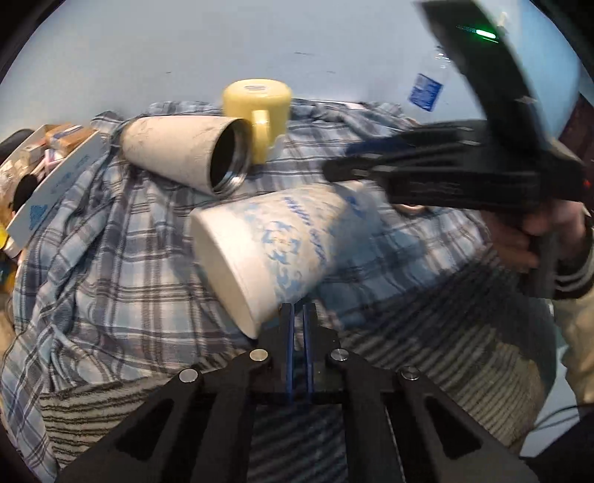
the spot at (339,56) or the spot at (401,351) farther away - the spot at (339,56)
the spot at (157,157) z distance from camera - 0.19 m
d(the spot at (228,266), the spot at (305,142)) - 0.28 m
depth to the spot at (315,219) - 0.14 m
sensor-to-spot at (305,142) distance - 0.32 m
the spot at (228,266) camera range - 0.10 m
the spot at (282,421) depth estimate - 0.12 m
